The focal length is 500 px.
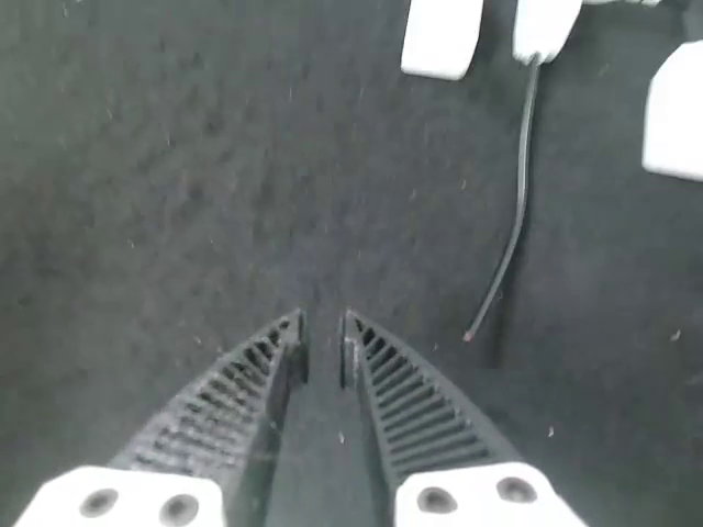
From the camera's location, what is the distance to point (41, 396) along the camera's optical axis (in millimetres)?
187

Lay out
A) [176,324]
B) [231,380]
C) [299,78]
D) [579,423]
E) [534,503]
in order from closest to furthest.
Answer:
[534,503]
[231,380]
[579,423]
[176,324]
[299,78]

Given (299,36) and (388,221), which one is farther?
(299,36)

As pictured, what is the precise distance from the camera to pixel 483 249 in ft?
0.618

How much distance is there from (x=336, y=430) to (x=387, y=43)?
16.6cm

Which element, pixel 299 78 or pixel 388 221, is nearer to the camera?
pixel 388 221

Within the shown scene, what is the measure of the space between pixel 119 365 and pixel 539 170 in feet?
0.585

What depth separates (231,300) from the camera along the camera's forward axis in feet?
0.630

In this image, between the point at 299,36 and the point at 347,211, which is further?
the point at 299,36

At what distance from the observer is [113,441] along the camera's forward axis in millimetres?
180

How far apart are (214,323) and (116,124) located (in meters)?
0.105

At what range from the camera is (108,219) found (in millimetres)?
208

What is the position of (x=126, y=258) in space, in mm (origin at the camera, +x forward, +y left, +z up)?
(202, 88, -1)

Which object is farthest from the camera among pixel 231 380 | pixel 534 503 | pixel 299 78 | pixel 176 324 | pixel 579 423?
pixel 299 78

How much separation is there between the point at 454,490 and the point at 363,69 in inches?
7.38

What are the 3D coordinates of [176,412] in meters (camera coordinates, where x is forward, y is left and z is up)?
(0.090, 0.031, -0.028)

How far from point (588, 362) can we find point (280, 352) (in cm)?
11.7

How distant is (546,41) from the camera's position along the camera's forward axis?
210 mm

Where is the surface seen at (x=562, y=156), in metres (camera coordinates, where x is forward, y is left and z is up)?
(0.198, -0.086, 0.039)

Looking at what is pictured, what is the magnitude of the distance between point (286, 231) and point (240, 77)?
79 millimetres

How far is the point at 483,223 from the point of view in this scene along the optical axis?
0.192m

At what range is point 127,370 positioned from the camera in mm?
187

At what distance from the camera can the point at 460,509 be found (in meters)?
0.073
